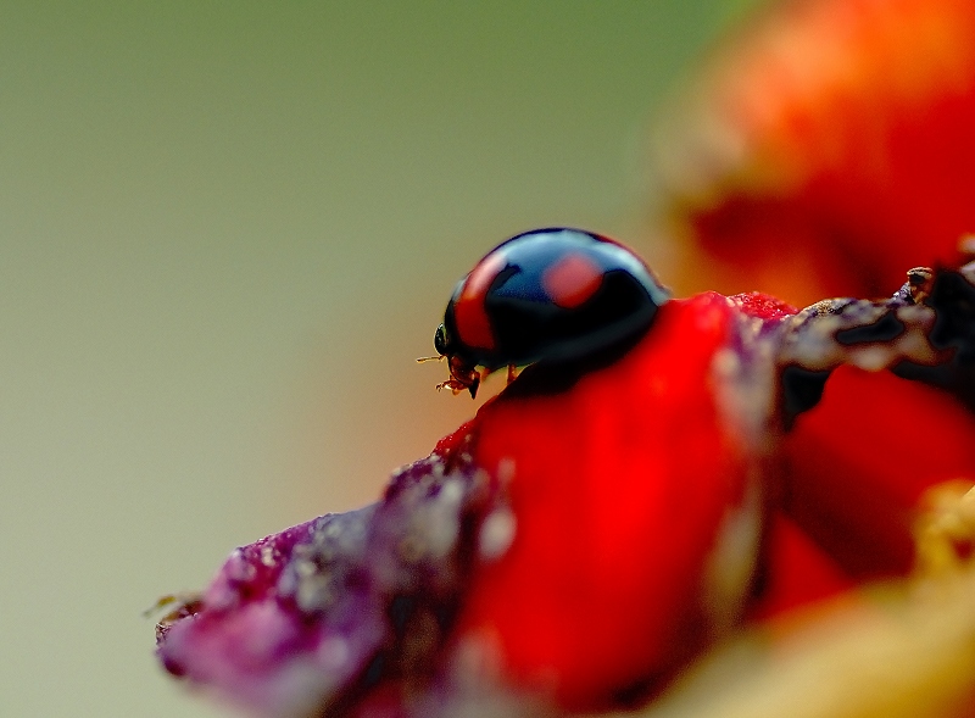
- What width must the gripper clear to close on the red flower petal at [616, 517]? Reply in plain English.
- Probably around 0.7 cm.
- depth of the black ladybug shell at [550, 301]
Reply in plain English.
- Approximately 4.8 cm.
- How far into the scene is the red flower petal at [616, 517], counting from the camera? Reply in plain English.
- It's roughly 4.5 cm from the lens.
